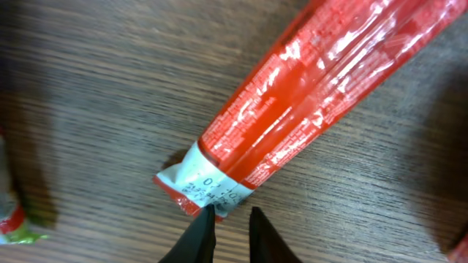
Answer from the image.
how far is the hand from the red packet located at (349, 39) at the finger tips
Answer:
Distance is 0.074 m.
